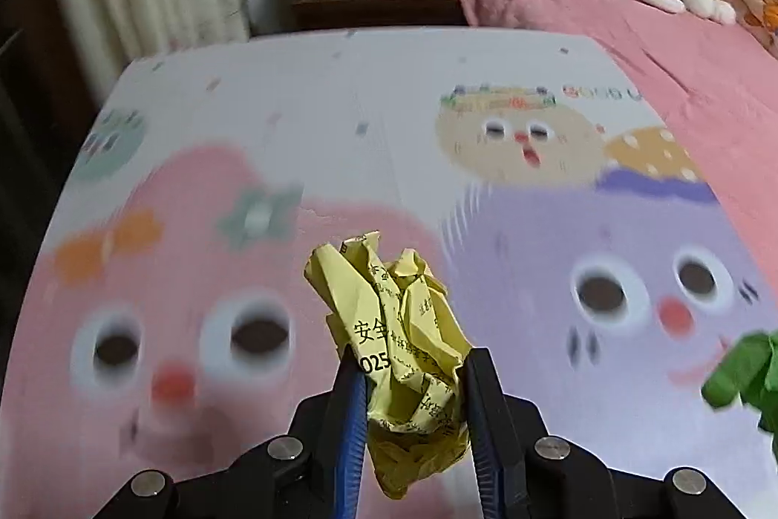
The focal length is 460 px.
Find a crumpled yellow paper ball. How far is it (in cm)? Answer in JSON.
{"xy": [396, 337], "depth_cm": 11.2}
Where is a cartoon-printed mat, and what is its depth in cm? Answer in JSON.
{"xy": [262, 114], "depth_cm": 42.0}
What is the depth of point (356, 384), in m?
0.100
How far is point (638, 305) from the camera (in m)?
0.311
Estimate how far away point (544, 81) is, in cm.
48.9
